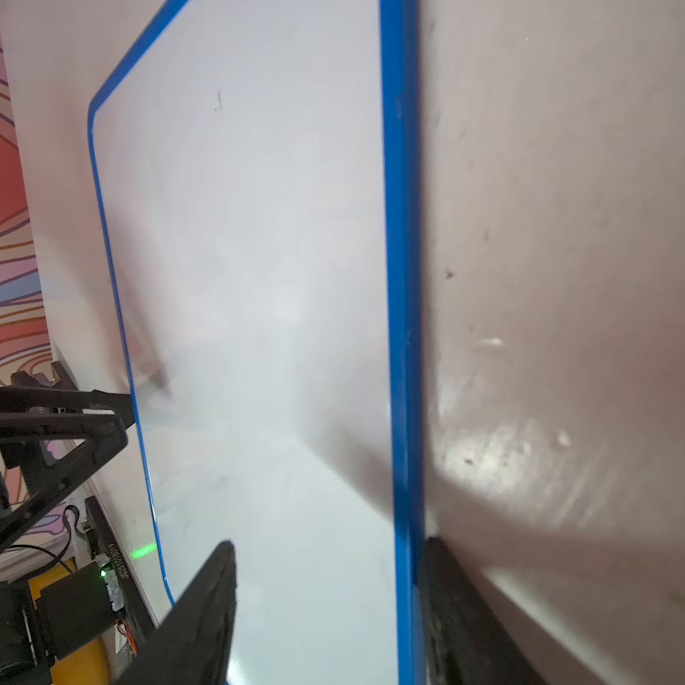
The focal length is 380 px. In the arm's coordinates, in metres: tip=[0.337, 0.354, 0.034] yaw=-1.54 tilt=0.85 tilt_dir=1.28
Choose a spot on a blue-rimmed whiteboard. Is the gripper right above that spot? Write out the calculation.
Blue-rimmed whiteboard: at (237, 122)
Spot straight below the gripper: (392, 518)
Offset right in the picture ≈ -0.060 m
Offset up in the picture ≈ 0.108 m
Picture right, in the arm's axes = (cos(yaw), sin(yaw)) = (cos(-1.54), sin(-1.54)) = (0.031, -1.000)
Picture up, in the arm's axes = (-sin(yaw), cos(yaw)) = (1.000, 0.031)
Move = offset right · picture right + offset up · picture up = -0.060 · (0.031, -1.000) + 0.108 · (1.000, 0.031) = (0.106, 0.063) m
Target = tip + move = (0.337, 0.354) + (0.106, 0.063) = (0.443, 0.417) m
Length of the move = √(0.106² + 0.063²) = 0.123 m
Lined up (within 0.02 m)? 0.123 ≥ 0.02, so no
